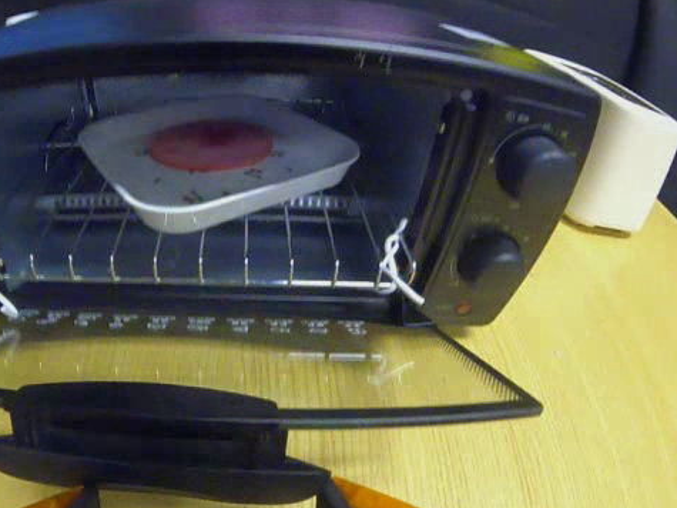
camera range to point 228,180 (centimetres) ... 25.7
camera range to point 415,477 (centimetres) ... 21.2
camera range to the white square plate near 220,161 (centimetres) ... 27.0
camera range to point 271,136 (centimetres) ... 30.6
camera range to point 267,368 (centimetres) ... 24.7
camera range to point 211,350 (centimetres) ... 25.1
